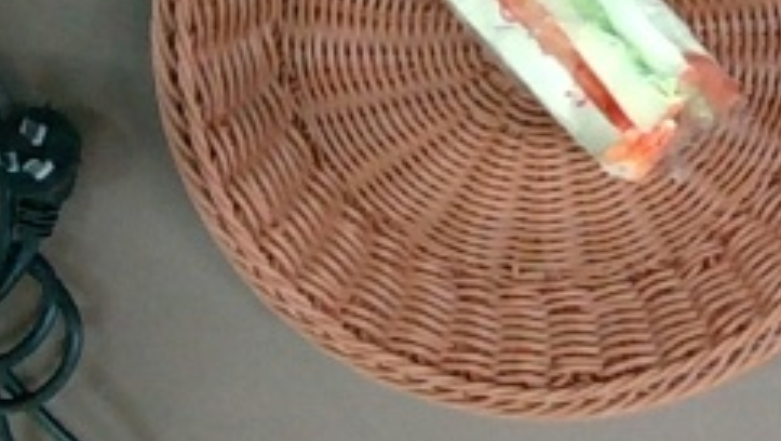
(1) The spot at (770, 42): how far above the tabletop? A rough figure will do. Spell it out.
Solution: Seventeen millimetres.
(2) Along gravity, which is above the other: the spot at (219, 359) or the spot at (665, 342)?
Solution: The spot at (665, 342).
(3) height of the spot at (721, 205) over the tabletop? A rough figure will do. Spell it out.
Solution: Seventeen millimetres.
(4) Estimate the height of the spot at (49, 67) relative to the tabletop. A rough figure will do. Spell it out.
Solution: Zero millimetres.
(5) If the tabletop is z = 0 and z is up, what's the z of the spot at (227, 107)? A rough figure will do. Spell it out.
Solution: Thirty-nine millimetres.
